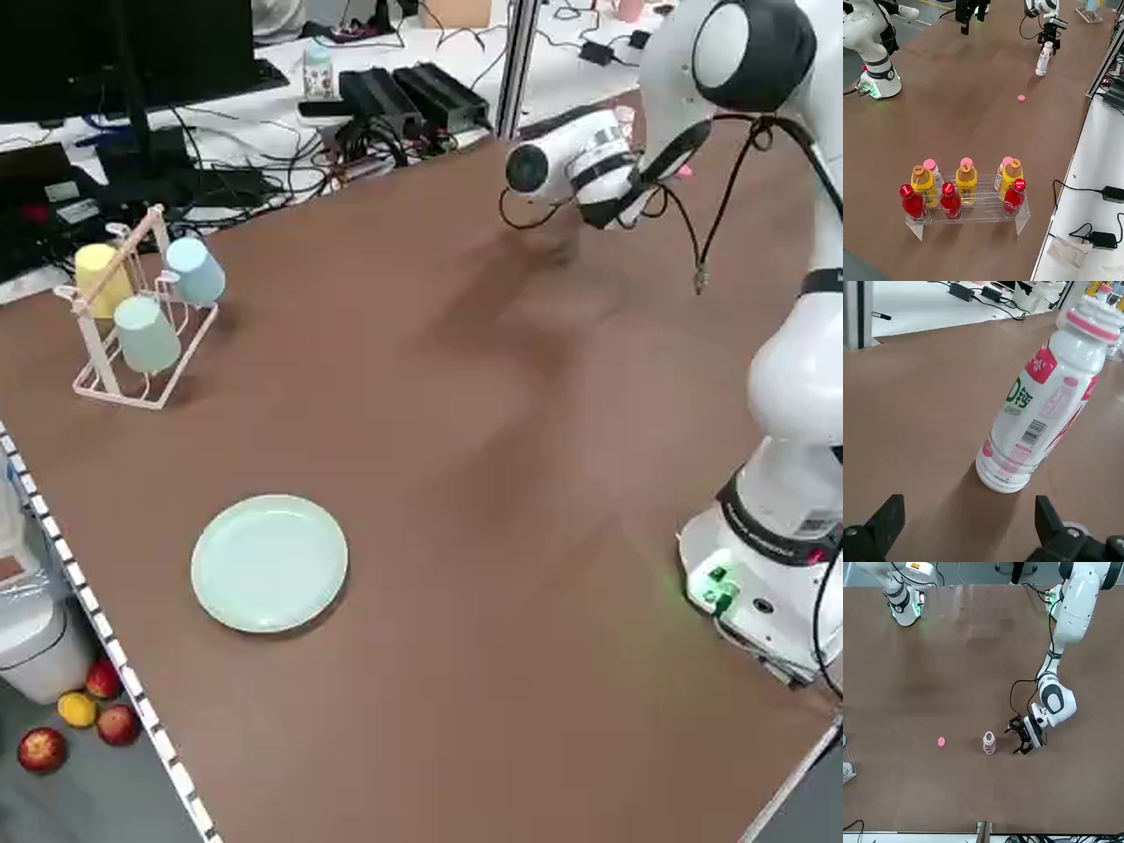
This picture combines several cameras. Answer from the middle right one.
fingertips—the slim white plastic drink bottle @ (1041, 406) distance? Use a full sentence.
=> Measured at the fingertips, my distance to the slim white plastic drink bottle @ (1041, 406) is 88 mm.
